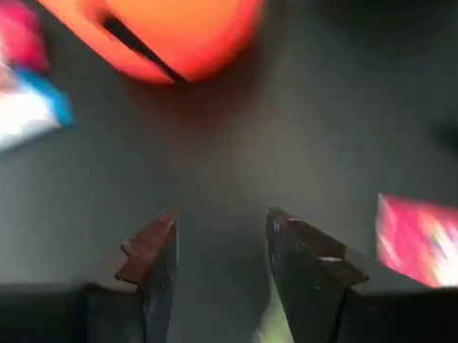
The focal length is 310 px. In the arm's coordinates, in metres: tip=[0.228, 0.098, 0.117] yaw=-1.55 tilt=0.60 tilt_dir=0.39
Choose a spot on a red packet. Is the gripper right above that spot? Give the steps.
Red packet: pixel (439, 239)
Where the gripper would land: (250, 228)
Error right in the picture ~ 0.122 m
Error up in the picture ~ -0.007 m
Picture right, in the arm's axes = (cos(yaw), sin(yaw)) = (cos(-1.55), sin(-1.55)) = (0.021, -1.000)
Picture up, in the arm's axes = (-sin(yaw), cos(yaw)) = (1.000, 0.021)
Move = error right * picture right + error up * picture up = 0.122 * (0.021, -1.000) + (-0.007) * (1.000, 0.021) = (-0.004, -0.122) m
Goal = tip + move = (0.228, 0.098) + (-0.004, -0.122) = (0.224, -0.024) m
Length of the move = sqrt((-0.004)**2 + (-0.122)**2) = 0.122 m
Lined up (within 0.02 m)? 0.122 >= 0.02, so no
